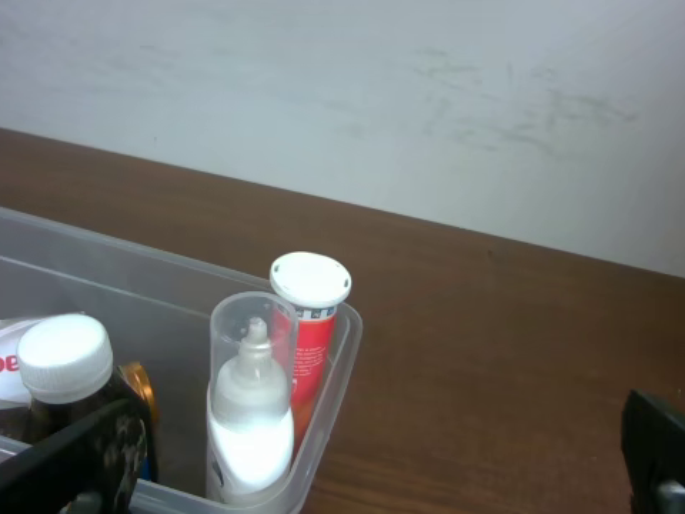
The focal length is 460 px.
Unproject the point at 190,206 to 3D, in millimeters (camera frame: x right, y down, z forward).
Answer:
(-178, -60, 552)

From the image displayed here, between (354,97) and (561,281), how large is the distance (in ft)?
1.096

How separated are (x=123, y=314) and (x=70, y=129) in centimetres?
47.9

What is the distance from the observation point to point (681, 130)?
52.7cm

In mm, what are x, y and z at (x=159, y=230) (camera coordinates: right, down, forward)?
(-190, -28, 491)

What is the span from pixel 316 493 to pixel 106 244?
0.602 feet

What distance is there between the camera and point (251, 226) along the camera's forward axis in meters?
0.533

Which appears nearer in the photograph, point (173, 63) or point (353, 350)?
point (353, 350)

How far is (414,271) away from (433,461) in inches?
9.34

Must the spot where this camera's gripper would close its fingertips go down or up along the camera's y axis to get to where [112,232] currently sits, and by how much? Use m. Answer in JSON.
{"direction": "up", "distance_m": 0.060}

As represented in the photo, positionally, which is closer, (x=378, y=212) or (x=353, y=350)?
(x=353, y=350)

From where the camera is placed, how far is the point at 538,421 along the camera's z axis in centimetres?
33.6

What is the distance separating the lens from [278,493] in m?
0.169

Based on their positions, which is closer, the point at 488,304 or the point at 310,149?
the point at 488,304

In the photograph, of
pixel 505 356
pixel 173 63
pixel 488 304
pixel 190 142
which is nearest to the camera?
pixel 505 356

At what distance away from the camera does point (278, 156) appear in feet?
2.031

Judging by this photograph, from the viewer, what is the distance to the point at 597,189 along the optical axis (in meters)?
0.574

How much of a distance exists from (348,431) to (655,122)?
50.9 centimetres

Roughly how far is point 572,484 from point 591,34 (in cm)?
46.2

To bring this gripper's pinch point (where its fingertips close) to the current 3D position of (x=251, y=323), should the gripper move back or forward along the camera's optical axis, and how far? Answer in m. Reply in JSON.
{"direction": "forward", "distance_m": 0.085}

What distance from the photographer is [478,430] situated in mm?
321

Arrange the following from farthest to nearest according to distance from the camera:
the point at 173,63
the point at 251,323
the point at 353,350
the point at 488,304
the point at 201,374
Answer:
the point at 173,63 → the point at 488,304 → the point at 201,374 → the point at 353,350 → the point at 251,323

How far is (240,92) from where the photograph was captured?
58.7 centimetres

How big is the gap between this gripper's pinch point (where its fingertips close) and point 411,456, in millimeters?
225

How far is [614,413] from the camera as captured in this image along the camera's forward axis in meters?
0.356

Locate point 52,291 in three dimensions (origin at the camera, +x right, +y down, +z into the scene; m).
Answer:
(-0.176, 0.021, 0.288)

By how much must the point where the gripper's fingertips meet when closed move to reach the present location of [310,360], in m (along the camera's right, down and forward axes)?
(-0.018, 0.011, 0.111)
